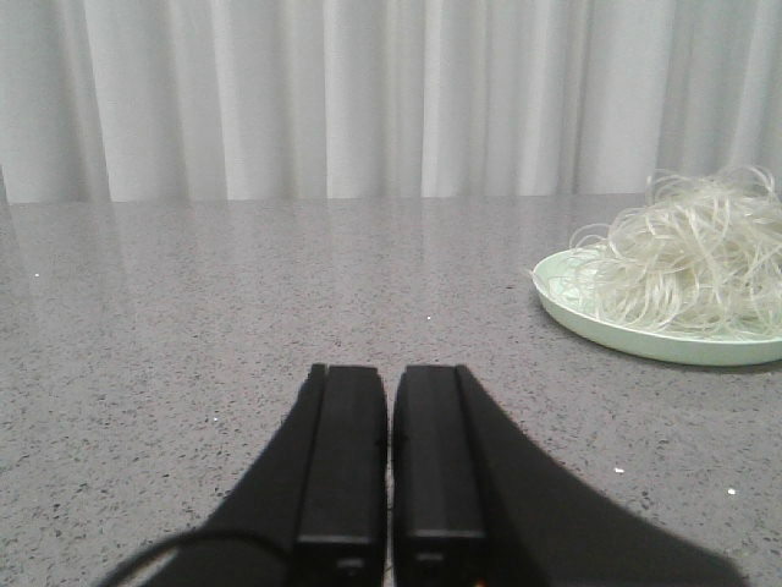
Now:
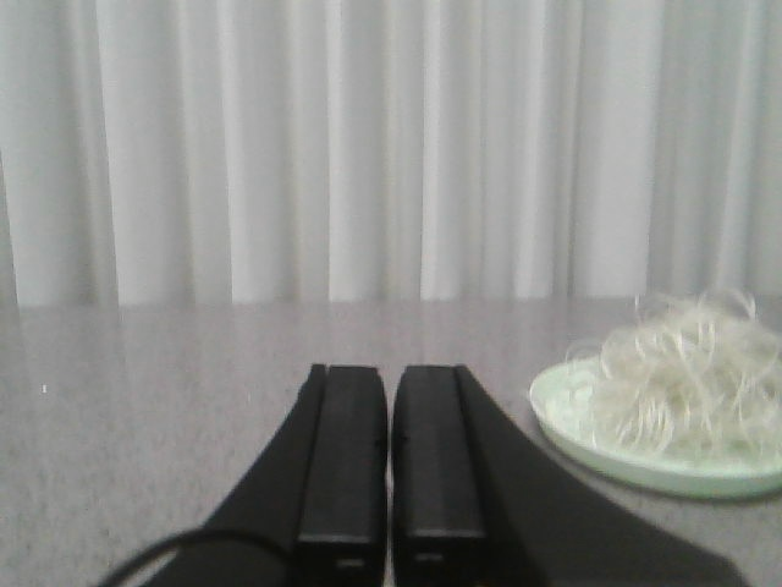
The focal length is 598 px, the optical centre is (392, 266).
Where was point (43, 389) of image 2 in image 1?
[36, 275]
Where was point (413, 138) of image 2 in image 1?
[414, 21]
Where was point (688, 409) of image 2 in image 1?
[697, 284]
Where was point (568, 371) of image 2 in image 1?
[573, 255]
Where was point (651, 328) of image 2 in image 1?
[663, 207]
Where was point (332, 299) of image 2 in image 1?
[331, 195]
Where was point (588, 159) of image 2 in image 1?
[600, 45]
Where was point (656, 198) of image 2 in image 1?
[670, 88]
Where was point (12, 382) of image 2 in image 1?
[5, 269]
